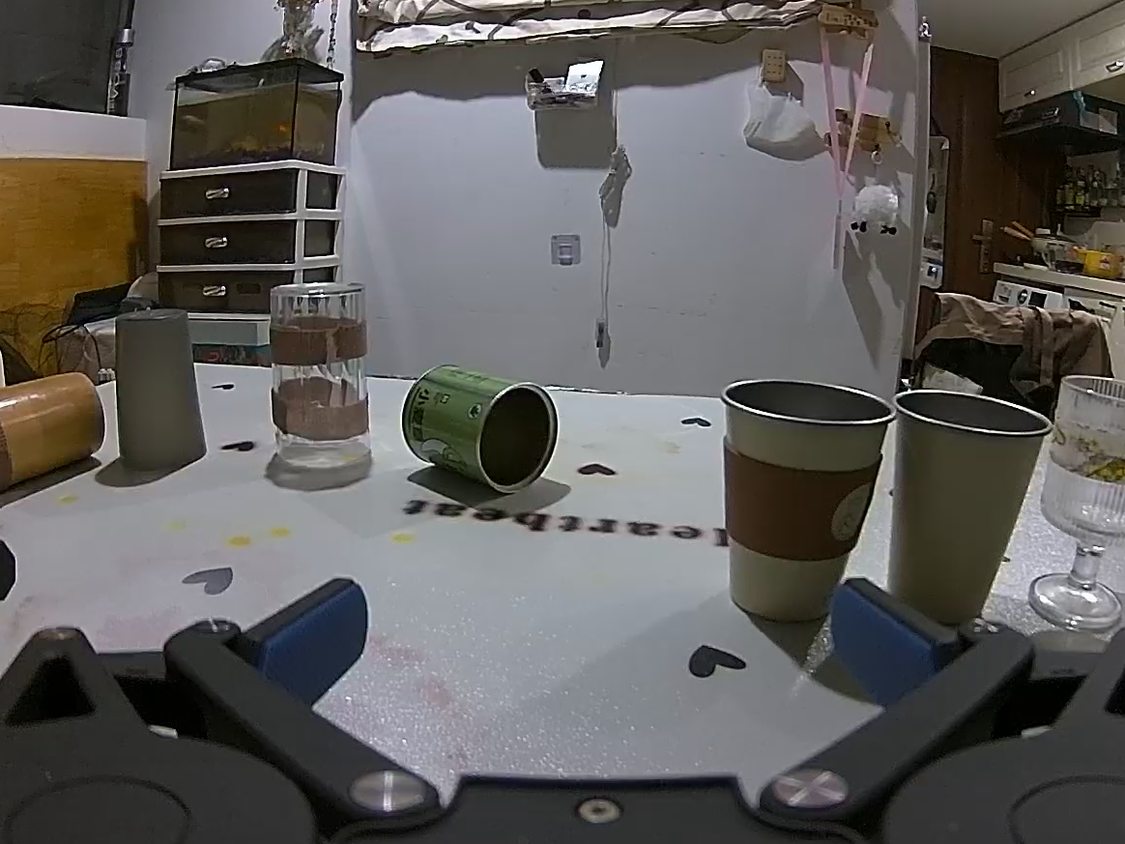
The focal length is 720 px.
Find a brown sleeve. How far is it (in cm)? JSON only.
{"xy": [798, 500], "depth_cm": 30.2}
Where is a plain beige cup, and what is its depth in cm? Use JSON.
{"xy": [960, 505], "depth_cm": 30.0}
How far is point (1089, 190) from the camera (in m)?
2.709
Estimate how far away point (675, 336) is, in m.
1.345
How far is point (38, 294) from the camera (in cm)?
108.2
